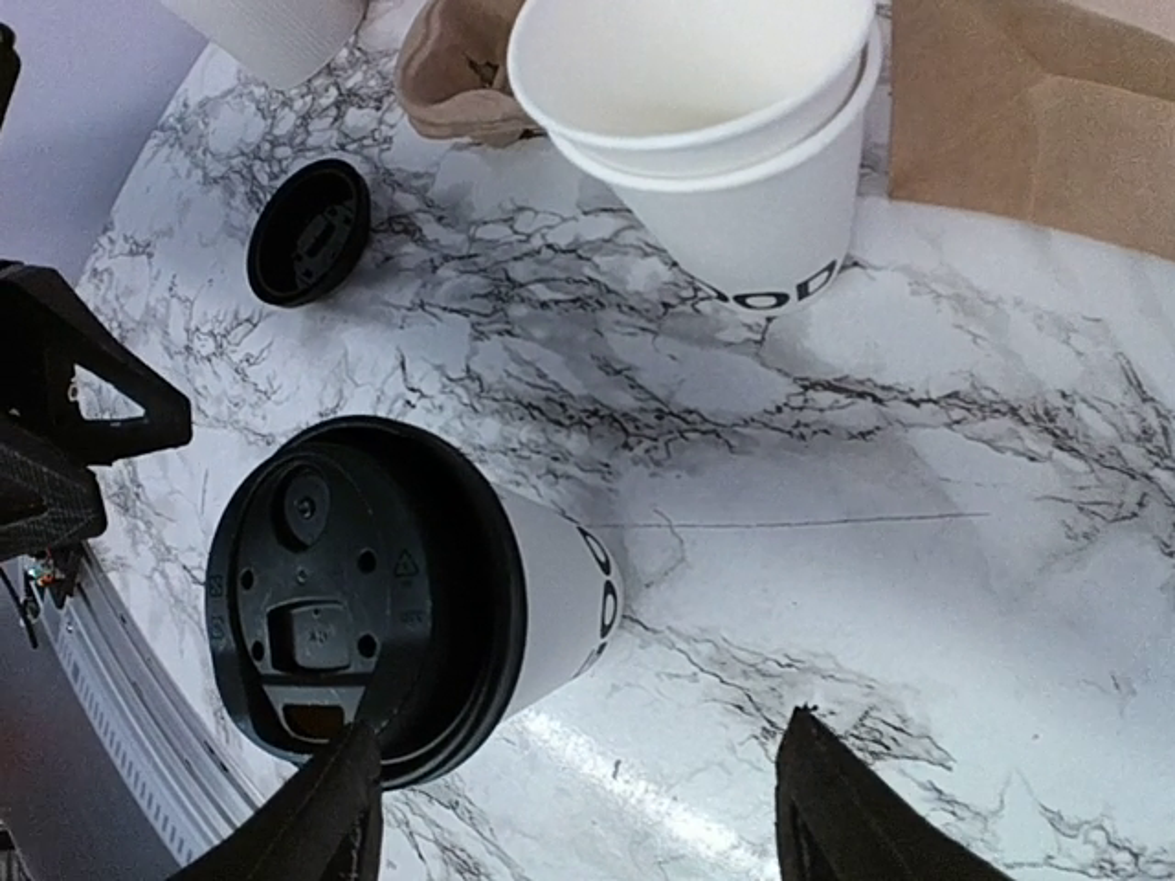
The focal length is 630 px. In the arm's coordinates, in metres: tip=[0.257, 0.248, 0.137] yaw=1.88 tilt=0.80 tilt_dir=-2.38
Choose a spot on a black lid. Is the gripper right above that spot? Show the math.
Black lid: pixel (364, 597)
Going straight down, the gripper lands at: (727, 665)
Gap right in the image ≈ -0.047 m
Gap up in the image ≈ 0.026 m
Image right, in the arm's axes = (cos(yaw), sin(yaw)) = (cos(1.88), sin(1.88)) = (-0.304, 0.953)
Image up, in the arm's axes = (-sin(yaw), cos(yaw)) = (-0.953, -0.304)
Move = gap right · image right + gap up · image up = -0.047 · (-0.304, 0.953) + 0.026 · (-0.953, -0.304) = (-0.010, -0.053) m
New position = tip + move = (0.257, 0.248) + (-0.010, -0.053) = (0.247, 0.195) m
Length of the move = √((-0.010)² + (-0.053)²) = 0.054 m
Lined up (within 0.02 m)? 0.054 ≥ 0.02, so no
